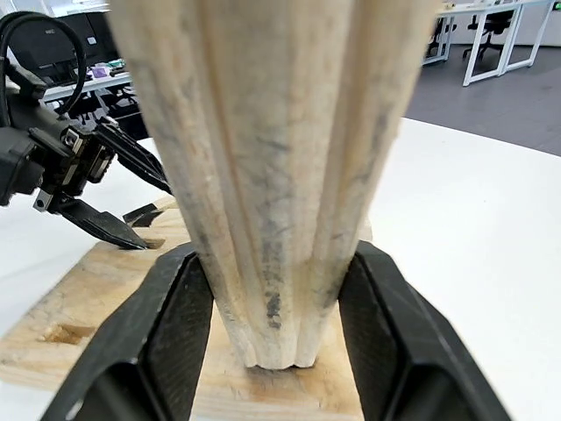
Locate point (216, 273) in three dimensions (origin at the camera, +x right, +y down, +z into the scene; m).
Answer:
(-0.017, 0.013, 0.074)

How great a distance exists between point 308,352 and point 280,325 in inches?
1.12

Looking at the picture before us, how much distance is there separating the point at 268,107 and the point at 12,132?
229 mm

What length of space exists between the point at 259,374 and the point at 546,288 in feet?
0.600

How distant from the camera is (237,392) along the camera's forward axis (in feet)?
0.428

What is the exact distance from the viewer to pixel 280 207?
5.8 centimetres

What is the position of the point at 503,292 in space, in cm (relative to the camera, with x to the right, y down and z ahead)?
(14.2, 4.1, 16.7)

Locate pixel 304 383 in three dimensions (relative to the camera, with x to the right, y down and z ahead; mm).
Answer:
(13, 75, 127)

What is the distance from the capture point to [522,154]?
0.276 metres

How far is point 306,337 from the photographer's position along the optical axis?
0.100 m

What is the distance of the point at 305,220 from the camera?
61 mm

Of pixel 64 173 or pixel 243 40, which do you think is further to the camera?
pixel 64 173

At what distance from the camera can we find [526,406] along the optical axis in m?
0.120

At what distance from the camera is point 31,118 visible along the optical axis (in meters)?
0.195

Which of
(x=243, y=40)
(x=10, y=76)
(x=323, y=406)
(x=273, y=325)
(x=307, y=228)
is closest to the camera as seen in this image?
(x=243, y=40)

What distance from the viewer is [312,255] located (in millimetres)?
69

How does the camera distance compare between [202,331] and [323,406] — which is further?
[323,406]

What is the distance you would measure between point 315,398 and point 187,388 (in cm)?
7.9

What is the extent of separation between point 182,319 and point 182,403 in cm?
2.0

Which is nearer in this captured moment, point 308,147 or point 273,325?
point 308,147

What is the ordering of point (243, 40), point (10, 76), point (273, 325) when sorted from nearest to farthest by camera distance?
point (243, 40) → point (273, 325) → point (10, 76)

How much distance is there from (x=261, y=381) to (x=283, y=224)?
105mm

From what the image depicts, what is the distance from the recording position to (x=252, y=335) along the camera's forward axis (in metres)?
0.100
